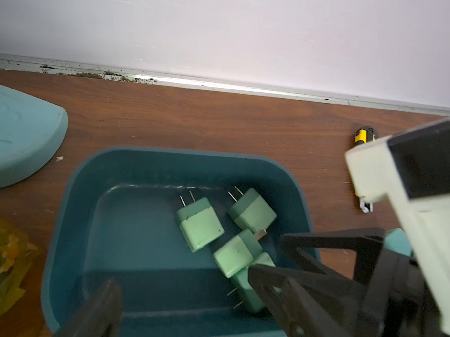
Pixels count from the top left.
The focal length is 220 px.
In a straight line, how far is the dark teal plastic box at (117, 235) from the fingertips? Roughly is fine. The dark teal plastic box at (117, 235) is 7 inches away.
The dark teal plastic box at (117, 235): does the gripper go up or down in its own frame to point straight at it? In gripper coordinates, pointing straight at the dark teal plastic box at (117, 235) requires the gripper to move down.
